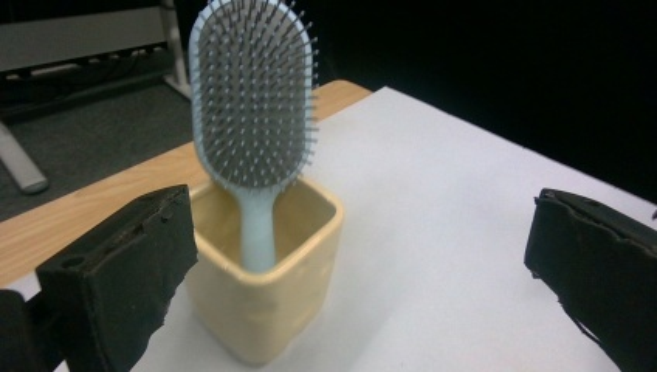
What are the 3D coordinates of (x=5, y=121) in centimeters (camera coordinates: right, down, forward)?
(-133.9, -26.8, 138.5)

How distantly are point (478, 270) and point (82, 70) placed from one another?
2147 millimetres

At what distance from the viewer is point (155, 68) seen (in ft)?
6.146

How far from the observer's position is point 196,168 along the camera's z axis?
15.92 inches

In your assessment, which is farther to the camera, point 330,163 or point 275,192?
point 330,163

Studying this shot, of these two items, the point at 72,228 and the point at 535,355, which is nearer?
the point at 535,355

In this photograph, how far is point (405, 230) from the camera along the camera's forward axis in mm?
352

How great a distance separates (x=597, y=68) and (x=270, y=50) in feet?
2.262

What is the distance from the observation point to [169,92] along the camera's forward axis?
67.43 inches

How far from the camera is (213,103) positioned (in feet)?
0.612

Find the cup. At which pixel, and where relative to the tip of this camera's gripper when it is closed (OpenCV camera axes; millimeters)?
[264,298], offset (-43, 50, 60)

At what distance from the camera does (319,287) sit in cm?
23.0

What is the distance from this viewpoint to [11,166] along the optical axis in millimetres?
1151

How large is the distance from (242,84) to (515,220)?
34.3cm

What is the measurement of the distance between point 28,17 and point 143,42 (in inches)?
15.04

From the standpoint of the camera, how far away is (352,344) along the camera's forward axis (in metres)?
0.258

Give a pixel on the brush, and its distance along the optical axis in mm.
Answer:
[253,99], 188 mm

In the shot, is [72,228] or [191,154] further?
[191,154]

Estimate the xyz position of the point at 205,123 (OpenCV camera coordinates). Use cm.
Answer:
(-7.0, -3.6, 18.9)
